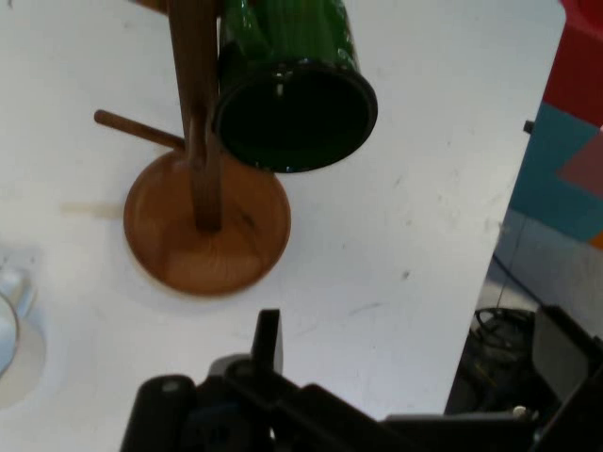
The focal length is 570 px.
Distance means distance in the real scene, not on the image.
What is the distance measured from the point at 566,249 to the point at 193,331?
0.95 metres

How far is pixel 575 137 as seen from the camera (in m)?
0.96

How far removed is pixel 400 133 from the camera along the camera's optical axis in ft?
1.94

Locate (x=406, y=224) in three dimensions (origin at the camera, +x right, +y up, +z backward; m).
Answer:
(0.101, 0.001, -0.550)

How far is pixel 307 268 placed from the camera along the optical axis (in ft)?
1.72

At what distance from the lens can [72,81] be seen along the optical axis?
57.8 cm

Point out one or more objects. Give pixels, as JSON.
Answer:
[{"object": "white mug", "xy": [10, 319]}]

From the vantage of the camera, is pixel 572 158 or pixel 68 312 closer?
pixel 68 312

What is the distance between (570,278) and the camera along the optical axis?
1.17 meters

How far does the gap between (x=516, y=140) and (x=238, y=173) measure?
293mm

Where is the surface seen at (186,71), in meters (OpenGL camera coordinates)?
(-0.062, 0.083, -0.306)

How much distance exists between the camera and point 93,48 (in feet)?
1.95

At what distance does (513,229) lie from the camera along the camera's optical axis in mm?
1198

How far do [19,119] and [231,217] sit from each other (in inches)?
9.05

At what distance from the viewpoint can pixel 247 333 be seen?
49.5 cm

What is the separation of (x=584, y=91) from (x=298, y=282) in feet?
2.04

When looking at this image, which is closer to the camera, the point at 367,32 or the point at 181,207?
the point at 181,207
